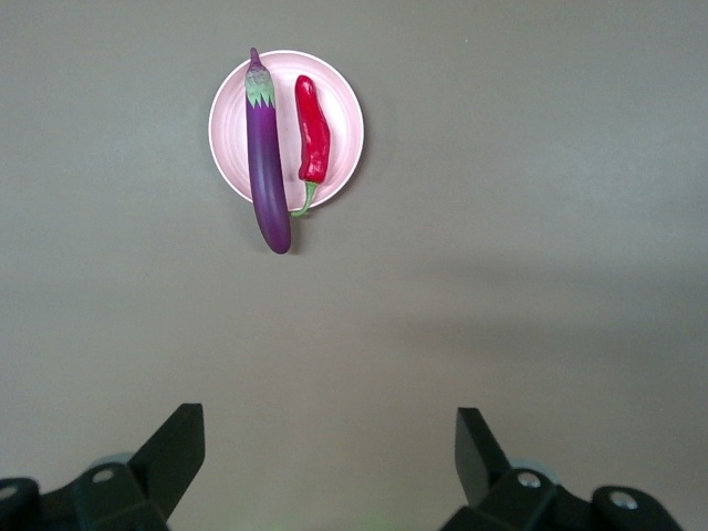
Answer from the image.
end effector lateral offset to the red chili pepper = Left: 4.5cm.
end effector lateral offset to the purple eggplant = Left: 10.5cm.
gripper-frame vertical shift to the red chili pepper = Up: 21.1cm.
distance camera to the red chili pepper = 53.5cm.
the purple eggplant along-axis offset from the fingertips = 36.7cm.
